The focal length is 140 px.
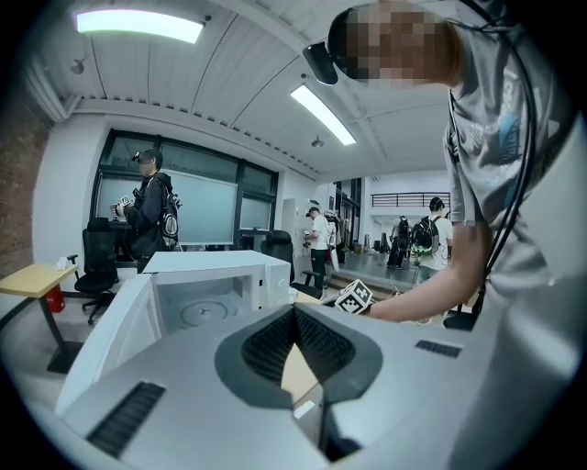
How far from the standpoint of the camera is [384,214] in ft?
19.550

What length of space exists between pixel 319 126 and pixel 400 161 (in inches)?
76.98

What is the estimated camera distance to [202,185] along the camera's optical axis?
7.427 feet

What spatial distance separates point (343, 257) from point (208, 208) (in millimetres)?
4114

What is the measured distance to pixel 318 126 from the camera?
1.983 m

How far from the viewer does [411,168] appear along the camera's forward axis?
2274 mm

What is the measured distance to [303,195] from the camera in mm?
3674

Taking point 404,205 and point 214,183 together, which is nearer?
point 214,183

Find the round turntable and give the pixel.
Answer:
(198,312)

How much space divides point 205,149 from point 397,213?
7.442 m

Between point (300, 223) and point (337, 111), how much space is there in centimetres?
219.7

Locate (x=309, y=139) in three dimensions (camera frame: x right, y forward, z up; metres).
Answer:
(0.298, 2.404, 1.868)

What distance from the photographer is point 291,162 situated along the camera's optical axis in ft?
10.436

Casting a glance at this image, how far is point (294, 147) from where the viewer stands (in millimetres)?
2701

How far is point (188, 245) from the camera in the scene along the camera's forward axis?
2.191 meters

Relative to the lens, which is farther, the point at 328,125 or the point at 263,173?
the point at 263,173

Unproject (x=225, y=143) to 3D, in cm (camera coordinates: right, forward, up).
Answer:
(-128.0, 212.8, 168.5)

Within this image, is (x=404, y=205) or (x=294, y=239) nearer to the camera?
(x=294, y=239)
